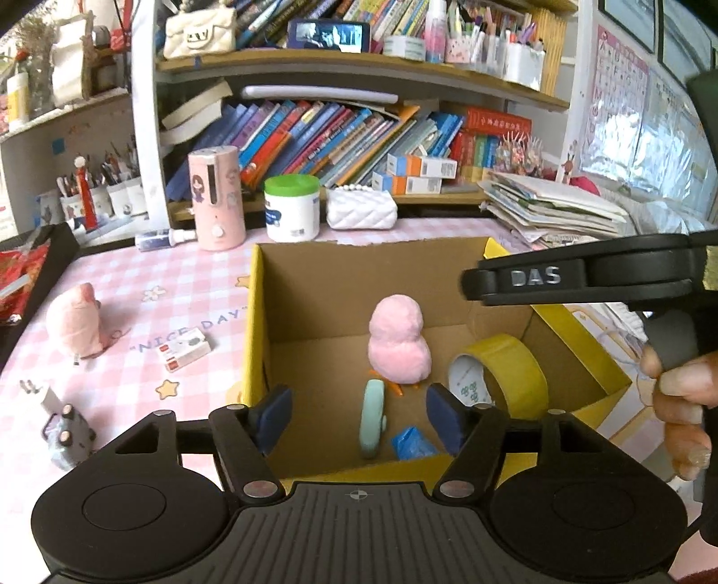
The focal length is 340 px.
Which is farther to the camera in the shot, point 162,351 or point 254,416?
point 162,351

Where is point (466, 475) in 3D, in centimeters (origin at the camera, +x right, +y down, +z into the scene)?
(2.3, 3.6, 6.4)

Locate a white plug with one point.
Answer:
(43,393)

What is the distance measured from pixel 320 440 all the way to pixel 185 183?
0.582 m

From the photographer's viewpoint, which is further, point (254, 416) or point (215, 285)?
point (215, 285)

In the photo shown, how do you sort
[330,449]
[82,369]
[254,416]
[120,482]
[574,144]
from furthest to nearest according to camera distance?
[574,144] > [82,369] > [330,449] > [254,416] > [120,482]

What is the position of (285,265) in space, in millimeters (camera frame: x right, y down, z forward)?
(-71, -42, 308)

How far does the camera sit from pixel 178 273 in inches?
18.48

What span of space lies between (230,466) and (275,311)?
0.906 feet

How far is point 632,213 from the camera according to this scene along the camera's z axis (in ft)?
3.247

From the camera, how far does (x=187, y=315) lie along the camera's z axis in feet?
1.282

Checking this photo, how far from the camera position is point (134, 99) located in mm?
389

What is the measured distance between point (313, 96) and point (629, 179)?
1689mm

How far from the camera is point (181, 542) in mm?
41

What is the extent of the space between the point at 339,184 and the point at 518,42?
54.2 cm

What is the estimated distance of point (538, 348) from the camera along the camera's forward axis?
10.77 inches

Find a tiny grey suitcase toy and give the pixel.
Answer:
(67, 433)

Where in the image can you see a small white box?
(184, 349)

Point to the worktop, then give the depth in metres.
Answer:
[135,279], 0.453 metres

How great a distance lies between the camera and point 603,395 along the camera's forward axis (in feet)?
0.633

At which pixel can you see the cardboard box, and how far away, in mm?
(313, 287), 328 mm

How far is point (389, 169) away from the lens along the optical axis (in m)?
0.688
